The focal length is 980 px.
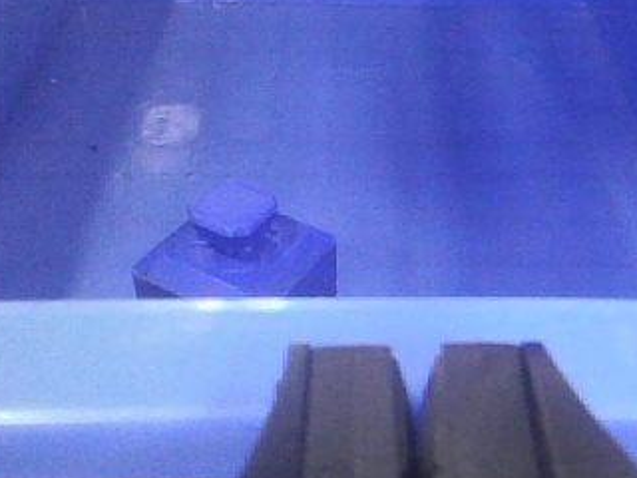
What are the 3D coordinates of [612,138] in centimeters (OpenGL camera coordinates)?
(14.4, 4.9, -47.1)

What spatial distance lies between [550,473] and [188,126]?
41.6 cm

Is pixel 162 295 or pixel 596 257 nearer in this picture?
pixel 162 295

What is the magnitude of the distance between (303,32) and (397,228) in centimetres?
18.1

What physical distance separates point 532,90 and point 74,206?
23.7cm

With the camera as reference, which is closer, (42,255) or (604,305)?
(604,305)

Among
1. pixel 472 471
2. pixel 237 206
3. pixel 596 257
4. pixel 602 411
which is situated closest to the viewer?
pixel 472 471

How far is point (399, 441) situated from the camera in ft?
0.30

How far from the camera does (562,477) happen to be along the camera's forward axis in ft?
0.28

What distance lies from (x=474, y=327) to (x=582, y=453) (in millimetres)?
49

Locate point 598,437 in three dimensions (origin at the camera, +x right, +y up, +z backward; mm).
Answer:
(26, -18, -91)

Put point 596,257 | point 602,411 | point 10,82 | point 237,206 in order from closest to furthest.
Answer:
point 602,411 < point 237,206 < point 596,257 < point 10,82

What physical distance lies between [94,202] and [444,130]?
0.552 ft

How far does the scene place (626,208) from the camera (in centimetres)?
42.9

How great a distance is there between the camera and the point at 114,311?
0.14 meters

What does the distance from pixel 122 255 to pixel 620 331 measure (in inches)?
11.93

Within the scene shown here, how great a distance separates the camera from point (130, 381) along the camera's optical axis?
0.424 feet

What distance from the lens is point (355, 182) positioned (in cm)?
45.0

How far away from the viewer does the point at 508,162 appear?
0.46 metres

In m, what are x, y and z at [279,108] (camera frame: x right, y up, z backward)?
(-0.020, 0.066, -0.499)

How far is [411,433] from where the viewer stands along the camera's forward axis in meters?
0.10

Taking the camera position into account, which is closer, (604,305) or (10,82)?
(604,305)

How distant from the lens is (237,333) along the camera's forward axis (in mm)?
134
